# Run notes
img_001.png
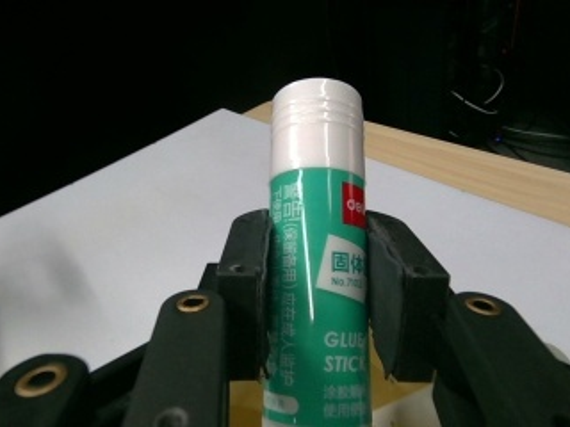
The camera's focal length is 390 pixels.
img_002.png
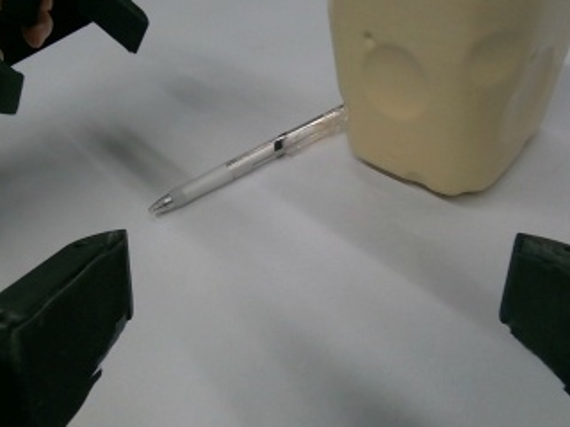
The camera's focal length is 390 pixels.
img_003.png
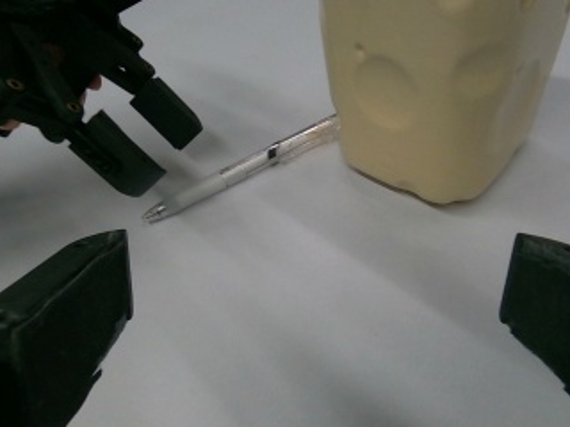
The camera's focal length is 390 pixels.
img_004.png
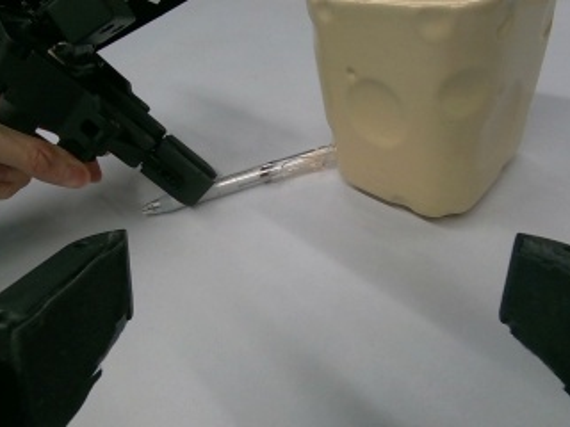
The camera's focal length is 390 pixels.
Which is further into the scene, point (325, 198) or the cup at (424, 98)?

point (325, 198)

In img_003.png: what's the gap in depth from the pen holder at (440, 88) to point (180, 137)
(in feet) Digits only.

0.3

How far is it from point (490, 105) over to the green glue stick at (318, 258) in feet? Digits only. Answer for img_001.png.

5.0

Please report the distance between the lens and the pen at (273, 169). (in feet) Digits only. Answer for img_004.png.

0.8

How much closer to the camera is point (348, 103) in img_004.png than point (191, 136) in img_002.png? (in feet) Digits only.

0.3

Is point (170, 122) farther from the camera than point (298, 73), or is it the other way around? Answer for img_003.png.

point (298, 73)

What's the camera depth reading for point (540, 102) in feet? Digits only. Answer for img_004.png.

0.8

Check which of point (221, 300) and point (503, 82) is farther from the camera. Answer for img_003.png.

point (221, 300)

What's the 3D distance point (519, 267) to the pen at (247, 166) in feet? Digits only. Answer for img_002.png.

0.6

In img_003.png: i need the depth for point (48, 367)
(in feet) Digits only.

0.2

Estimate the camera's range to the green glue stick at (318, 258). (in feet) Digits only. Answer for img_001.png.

0.3

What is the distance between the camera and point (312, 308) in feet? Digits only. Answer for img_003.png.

0.6

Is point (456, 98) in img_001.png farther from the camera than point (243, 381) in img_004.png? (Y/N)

Y.

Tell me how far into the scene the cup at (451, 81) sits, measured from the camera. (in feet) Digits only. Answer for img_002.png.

0.5

